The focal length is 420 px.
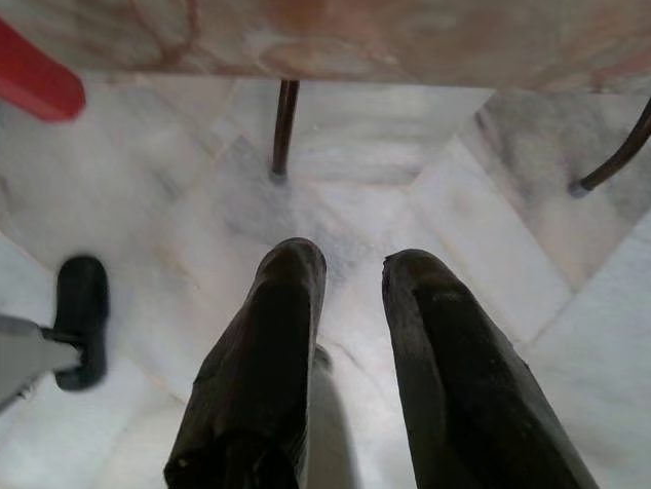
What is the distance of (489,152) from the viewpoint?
67.1 cm

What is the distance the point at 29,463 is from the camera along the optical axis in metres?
0.622

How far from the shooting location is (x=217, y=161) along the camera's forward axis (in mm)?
633

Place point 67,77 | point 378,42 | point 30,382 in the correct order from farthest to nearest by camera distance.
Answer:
1. point 67,77
2. point 30,382
3. point 378,42

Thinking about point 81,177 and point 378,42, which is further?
point 81,177

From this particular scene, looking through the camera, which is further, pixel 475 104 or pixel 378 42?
pixel 475 104

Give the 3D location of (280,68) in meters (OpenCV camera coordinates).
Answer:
(-0.040, -0.157, 0.366)

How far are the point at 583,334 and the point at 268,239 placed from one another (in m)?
0.535

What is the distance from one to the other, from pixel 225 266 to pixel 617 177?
25.86 inches

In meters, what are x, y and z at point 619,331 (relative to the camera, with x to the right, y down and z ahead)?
(0.482, 0.142, 0.685)

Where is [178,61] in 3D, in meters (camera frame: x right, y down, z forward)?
(-0.126, -0.157, 0.351)

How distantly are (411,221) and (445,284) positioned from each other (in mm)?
595

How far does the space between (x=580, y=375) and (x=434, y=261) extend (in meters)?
0.743

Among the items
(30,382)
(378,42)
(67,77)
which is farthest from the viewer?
(67,77)

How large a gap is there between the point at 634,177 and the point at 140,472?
3.013 feet

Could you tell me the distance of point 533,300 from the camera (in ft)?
2.222

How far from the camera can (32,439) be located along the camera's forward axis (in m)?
0.621

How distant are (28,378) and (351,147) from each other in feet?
1.687

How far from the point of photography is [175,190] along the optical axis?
628 millimetres

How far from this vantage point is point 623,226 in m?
0.689

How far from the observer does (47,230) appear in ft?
2.016

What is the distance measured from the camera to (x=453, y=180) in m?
0.666
